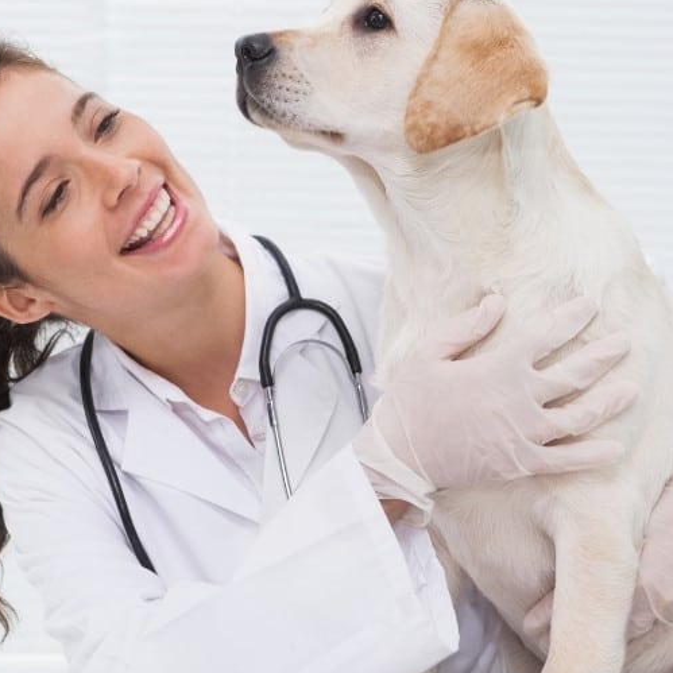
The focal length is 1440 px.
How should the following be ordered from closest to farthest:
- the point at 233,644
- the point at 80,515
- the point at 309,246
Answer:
the point at 233,644, the point at 80,515, the point at 309,246

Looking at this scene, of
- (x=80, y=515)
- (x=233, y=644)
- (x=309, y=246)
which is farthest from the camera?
(x=309, y=246)

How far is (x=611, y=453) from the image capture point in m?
1.28

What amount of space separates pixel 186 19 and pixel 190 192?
5.66 ft

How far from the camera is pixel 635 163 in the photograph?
3287 millimetres

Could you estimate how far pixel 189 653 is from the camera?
4.12ft

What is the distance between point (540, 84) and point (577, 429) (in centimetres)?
31

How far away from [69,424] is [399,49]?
0.54 m

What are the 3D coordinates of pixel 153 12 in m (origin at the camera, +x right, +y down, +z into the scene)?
(-0.41, -0.72, 3.23)

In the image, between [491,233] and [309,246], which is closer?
[491,233]

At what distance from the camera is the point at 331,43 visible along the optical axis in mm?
1399

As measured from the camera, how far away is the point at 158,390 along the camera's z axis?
5.25 ft

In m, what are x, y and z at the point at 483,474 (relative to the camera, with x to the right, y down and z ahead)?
(0.13, 0.13, 1.32)

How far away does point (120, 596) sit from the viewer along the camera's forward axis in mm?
1350

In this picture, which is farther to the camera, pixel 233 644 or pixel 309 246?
pixel 309 246

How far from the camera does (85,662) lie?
4.30 feet

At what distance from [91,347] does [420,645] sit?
2.02 feet

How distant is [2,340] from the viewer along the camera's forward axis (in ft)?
5.63

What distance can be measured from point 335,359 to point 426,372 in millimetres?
304

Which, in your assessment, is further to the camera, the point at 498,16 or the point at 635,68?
the point at 635,68

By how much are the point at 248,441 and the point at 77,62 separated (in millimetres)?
1811

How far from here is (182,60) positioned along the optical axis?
3.23 m

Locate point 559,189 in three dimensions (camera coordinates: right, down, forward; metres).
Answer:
(0.21, -0.14, 1.38)
